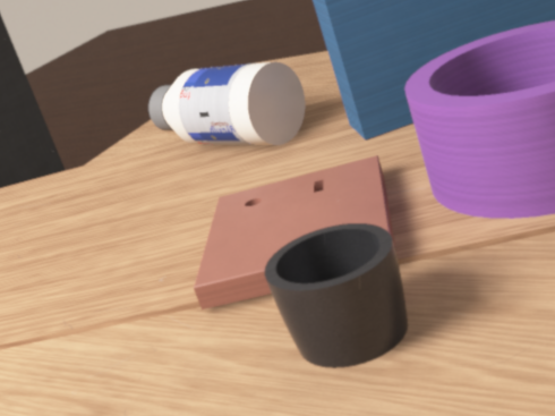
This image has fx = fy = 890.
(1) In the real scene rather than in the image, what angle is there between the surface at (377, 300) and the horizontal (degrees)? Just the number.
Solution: 86
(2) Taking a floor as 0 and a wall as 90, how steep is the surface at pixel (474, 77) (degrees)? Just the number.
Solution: 90
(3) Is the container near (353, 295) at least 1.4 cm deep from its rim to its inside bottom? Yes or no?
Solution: Yes.
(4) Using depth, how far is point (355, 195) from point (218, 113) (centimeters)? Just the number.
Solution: 14.7
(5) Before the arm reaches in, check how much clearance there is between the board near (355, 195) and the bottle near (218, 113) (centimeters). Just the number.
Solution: 7.0
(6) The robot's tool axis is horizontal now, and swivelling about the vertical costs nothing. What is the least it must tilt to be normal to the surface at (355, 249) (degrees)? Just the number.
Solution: 3
